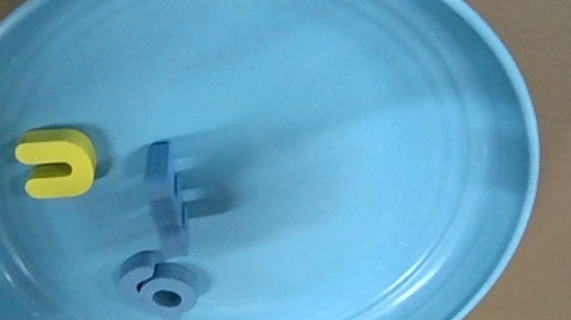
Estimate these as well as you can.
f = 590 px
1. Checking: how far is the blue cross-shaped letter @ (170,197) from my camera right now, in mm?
around 198 millimetres
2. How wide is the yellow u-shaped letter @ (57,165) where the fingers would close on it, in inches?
around 1.0 inches
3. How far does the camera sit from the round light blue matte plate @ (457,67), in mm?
around 181 millimetres
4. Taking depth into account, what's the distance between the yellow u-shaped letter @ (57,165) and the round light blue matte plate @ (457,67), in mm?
around 133 millimetres
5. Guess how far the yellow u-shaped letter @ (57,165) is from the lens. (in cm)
around 19.9 centimetres
